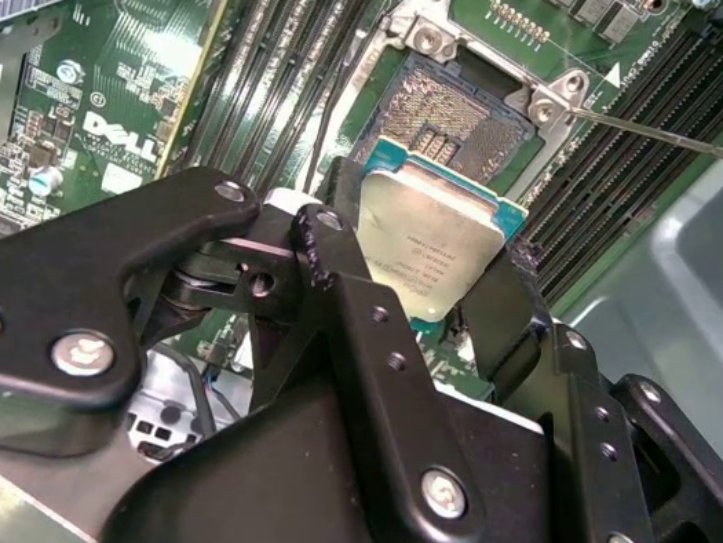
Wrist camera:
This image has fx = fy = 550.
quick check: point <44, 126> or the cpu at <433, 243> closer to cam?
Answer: the cpu at <433, 243>
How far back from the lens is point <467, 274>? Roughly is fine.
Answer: 152 mm
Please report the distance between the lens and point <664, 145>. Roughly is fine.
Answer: 186 mm
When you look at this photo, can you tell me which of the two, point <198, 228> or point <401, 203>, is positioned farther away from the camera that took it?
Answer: point <401, 203>
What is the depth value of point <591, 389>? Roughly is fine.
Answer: 100 mm
